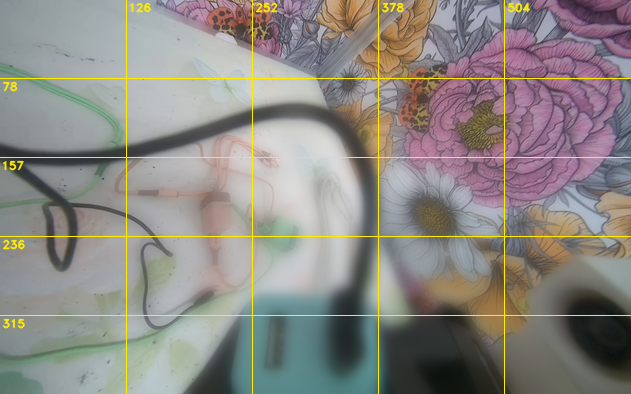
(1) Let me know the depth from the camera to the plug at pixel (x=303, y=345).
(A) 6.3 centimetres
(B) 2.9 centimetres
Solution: A
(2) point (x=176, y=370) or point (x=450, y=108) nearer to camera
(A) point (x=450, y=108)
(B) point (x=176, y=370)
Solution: B
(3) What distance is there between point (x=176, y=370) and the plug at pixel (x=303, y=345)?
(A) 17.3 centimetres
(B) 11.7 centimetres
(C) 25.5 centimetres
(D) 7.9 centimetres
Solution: C
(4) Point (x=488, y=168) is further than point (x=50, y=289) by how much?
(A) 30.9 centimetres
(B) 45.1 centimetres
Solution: A
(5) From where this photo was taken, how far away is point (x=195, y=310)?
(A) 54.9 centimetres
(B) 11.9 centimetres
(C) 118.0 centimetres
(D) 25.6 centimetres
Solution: D
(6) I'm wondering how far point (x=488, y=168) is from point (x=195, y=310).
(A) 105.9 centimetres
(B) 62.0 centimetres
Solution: B
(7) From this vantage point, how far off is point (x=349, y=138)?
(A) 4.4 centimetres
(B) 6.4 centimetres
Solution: B
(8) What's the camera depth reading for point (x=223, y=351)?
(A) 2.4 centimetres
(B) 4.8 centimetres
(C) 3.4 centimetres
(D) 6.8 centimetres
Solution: D
